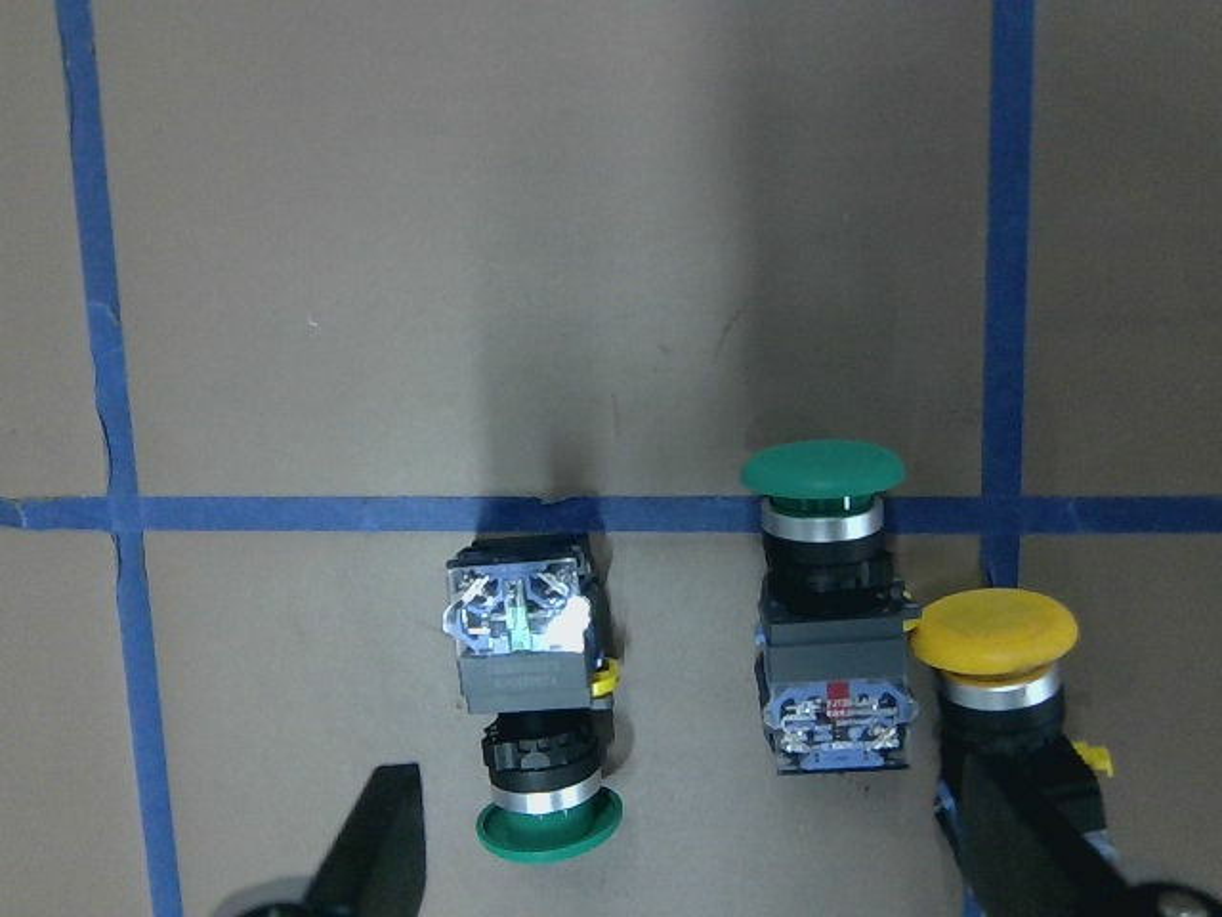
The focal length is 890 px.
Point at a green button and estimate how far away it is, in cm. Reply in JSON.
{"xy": [816, 469], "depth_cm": 20.6}
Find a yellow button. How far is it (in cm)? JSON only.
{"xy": [978, 631], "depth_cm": 21.2}
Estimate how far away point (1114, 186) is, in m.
0.22
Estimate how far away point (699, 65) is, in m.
0.22
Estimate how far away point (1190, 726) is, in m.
0.24
